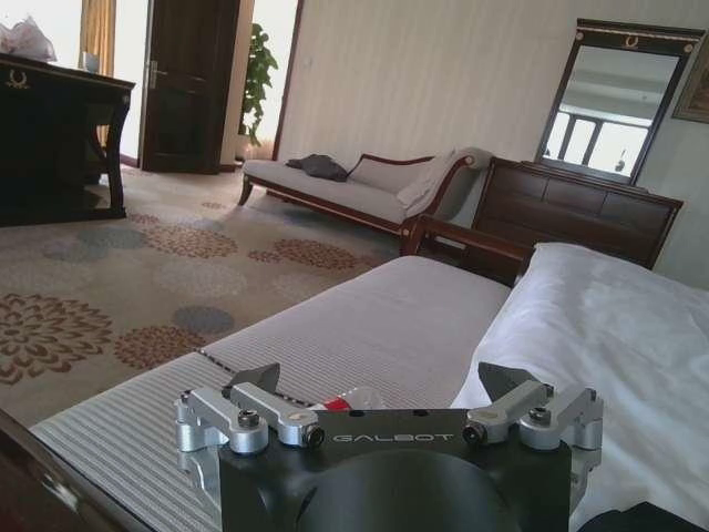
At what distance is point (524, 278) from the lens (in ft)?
4.17

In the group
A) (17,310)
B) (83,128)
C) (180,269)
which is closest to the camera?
(17,310)

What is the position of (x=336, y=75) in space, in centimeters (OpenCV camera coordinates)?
(-18.6, -174.5, 387.1)

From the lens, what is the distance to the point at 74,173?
2694 mm

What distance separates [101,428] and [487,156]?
9.507 ft

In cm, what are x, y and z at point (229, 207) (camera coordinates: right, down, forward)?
(-102.5, -52.0, 351.9)

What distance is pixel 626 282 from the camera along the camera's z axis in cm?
119.7

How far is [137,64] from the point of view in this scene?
12.435 feet

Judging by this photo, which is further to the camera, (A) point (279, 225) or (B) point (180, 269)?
(A) point (279, 225)

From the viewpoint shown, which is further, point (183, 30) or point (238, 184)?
point (238, 184)

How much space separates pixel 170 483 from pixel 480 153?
2.79 m

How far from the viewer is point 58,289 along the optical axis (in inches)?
66.93

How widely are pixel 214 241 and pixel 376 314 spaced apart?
6.150 feet

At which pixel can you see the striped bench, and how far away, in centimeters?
[366, 323], 99.9 centimeters

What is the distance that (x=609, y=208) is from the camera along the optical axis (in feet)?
9.03

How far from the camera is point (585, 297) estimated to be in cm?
100.6

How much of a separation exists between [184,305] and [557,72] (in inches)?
117.64

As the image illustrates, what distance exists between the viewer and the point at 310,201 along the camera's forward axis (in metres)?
3.39
